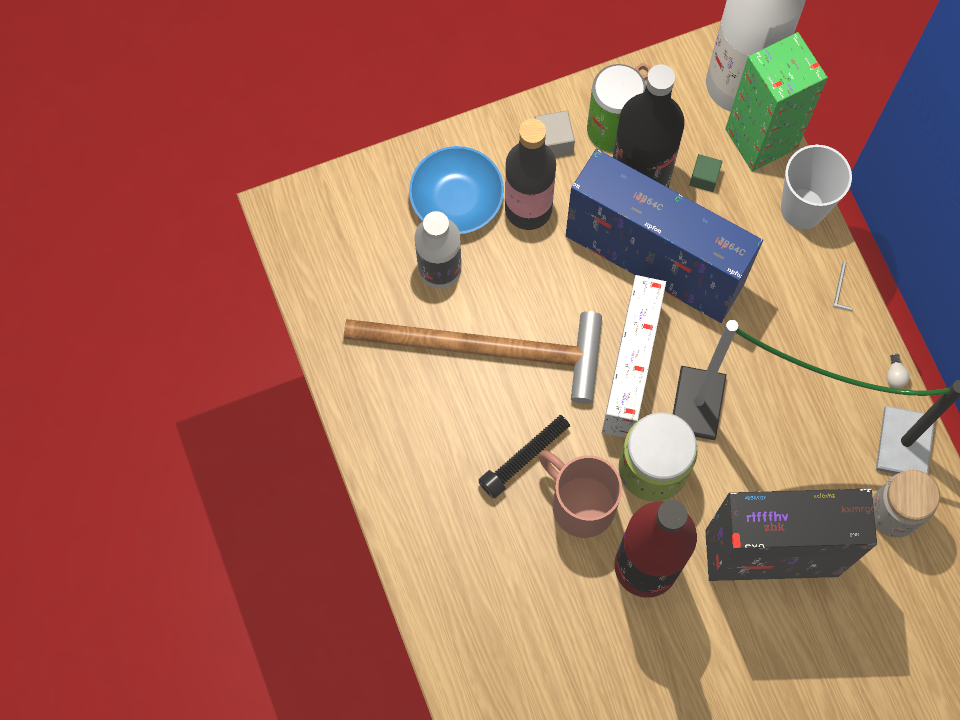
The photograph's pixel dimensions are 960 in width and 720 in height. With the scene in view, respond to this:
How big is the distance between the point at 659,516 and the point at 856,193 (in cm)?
152.0

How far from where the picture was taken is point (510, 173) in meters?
1.966

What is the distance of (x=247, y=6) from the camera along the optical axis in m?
3.185

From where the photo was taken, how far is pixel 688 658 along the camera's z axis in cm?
194.2

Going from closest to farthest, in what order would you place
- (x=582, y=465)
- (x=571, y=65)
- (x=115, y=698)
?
(x=582, y=465), (x=115, y=698), (x=571, y=65)

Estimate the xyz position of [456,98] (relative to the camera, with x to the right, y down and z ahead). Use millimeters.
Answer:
(-44, -490, 3126)

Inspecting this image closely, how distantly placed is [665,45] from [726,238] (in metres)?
0.368

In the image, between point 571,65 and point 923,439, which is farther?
point 571,65

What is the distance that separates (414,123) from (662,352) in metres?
1.198

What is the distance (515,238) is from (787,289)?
344mm

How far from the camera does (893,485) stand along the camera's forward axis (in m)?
1.894

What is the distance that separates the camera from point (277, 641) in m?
2.835

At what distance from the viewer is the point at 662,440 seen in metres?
1.899

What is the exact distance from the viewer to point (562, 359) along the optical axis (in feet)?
6.645

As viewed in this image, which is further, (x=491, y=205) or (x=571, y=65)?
(x=571, y=65)

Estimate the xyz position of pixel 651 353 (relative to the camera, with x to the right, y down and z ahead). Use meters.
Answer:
(0.201, -0.008, 1.959)

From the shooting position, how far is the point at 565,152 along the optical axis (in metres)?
2.116
